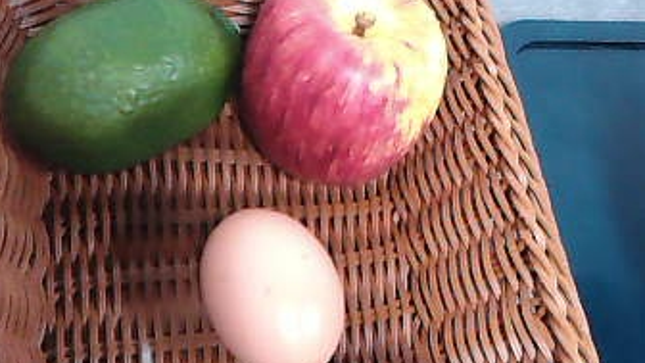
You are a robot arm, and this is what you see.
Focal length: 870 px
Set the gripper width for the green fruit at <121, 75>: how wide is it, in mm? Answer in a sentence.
A grasp on the green fruit at <121, 75> requires a jaw opening of about 53 millimetres.
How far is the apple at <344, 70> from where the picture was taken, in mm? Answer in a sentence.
From the viewpoint of this photo, the apple at <344, 70> is 278 millimetres away.
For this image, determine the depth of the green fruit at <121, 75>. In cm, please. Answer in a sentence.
The distance between the lens and the green fruit at <121, 75> is 27.2 centimetres.
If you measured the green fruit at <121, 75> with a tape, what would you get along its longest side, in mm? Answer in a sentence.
The actual length of the green fruit at <121, 75> is close to 82 millimetres.
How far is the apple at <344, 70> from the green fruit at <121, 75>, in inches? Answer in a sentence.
The segment joining the apple at <344, 70> and the green fruit at <121, 75> has a length of 2.7 inches.
